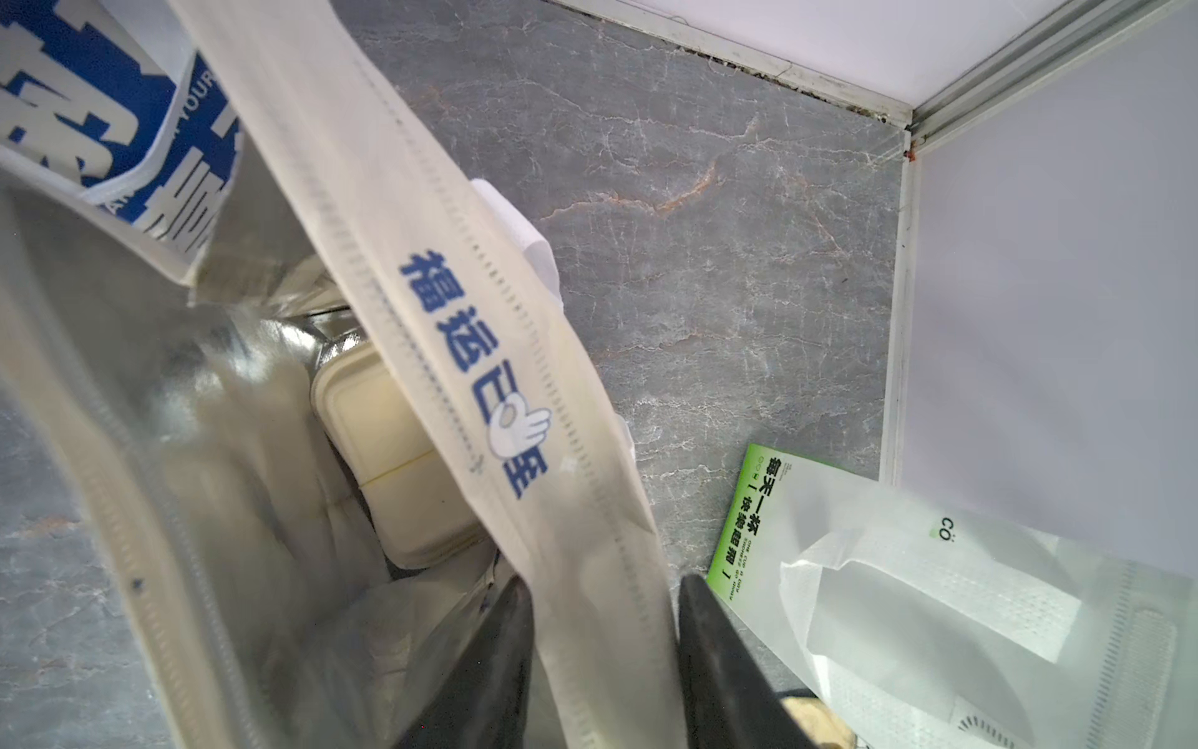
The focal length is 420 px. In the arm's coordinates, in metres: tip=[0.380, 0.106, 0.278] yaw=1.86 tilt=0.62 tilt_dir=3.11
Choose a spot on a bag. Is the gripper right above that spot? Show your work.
Bag: pixel (958, 628)
Where the gripper would land: (604, 603)
Gap right in the picture ≈ 0.180 m
Gap up in the picture ≈ -0.048 m
Picture right, in the arm's axes = (cos(yaw), sin(yaw)) = (cos(1.86), sin(1.86)) = (-0.285, 0.958)
Picture up, in the arm's axes = (-sin(yaw), cos(yaw)) = (-0.958, -0.285)
Move = gap right × picture right + gap up × picture up = 0.180 × (-0.285, 0.958) + (-0.048) × (-0.958, -0.285) = (-0.005, 0.186) m
Target = tip + move = (0.380, 0.106) + (-0.005, 0.186) = (0.375, 0.292) m
Distance to move = √((-0.005)² + 0.186²) = 0.186 m
Lined up (within 0.02 m)? 0.186 ≥ 0.02, so no
